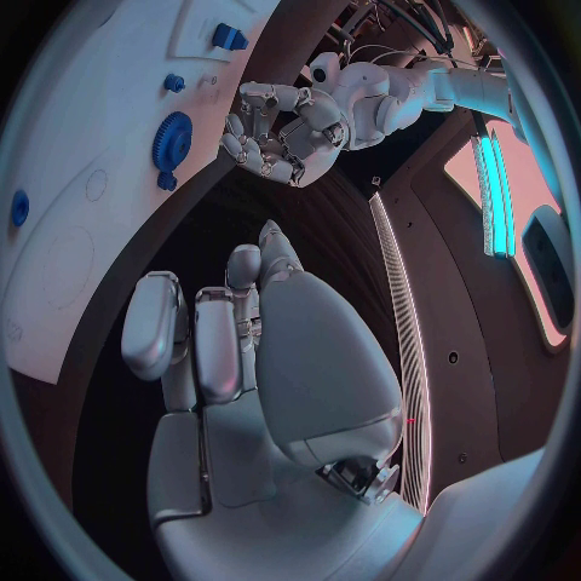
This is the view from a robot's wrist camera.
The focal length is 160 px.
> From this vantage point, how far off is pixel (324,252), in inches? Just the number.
43.6
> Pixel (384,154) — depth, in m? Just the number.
2.208
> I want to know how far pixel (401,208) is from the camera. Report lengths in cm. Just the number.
199.1
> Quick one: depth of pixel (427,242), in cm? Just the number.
145.7
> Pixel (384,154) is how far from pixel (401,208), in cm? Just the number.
97.8
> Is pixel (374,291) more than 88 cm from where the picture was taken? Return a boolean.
True
